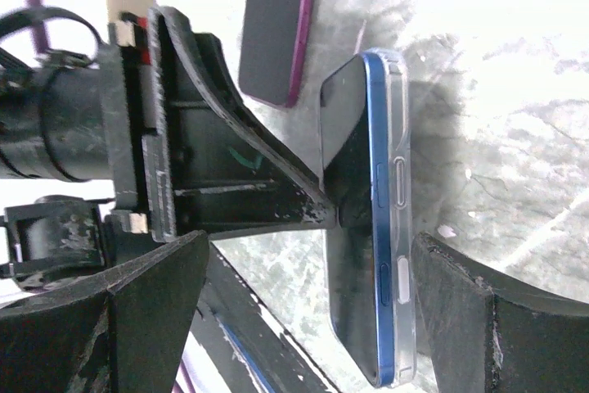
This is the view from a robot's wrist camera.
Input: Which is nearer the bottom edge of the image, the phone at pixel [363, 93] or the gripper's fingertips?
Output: The gripper's fingertips.
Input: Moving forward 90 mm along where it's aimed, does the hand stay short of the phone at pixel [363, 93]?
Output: No.
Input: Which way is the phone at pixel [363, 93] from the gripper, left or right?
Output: Right.
